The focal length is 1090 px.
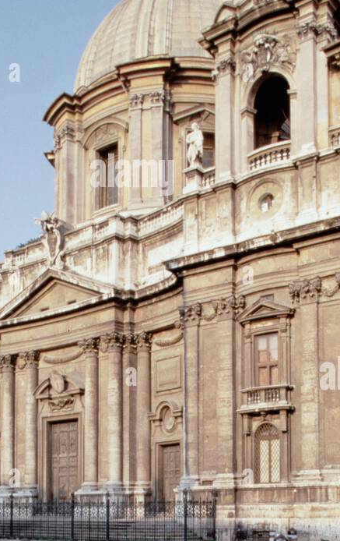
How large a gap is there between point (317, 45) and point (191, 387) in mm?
12633

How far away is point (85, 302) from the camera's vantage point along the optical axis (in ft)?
153

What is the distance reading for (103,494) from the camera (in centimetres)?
4392

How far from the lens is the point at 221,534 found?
34.9m

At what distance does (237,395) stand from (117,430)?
9.16 m

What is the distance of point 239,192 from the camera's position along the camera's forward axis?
38328 millimetres

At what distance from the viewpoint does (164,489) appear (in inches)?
1720

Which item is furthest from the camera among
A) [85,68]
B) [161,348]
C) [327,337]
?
[85,68]

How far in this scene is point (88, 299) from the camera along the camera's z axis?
4664cm

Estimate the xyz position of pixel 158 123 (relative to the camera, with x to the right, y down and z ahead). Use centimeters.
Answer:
(-53, -674, 4984)

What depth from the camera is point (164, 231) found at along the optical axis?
4500 centimetres

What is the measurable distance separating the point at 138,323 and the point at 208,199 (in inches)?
328

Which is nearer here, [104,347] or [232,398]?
[232,398]

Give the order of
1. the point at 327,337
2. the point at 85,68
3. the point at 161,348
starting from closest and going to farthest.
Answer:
the point at 327,337, the point at 161,348, the point at 85,68

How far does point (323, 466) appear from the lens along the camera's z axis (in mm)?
33774

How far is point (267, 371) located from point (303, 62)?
34.1ft

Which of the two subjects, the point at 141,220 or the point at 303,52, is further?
the point at 141,220

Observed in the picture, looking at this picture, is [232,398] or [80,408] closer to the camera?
[232,398]

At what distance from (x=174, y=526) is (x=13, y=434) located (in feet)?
56.8

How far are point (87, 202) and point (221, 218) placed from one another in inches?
625

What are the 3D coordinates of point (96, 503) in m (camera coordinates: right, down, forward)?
(-2.70, 8.57, 40.58)

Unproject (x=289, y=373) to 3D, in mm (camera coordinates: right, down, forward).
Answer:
(3842, 3321, 35606)

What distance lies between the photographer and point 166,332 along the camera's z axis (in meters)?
44.1
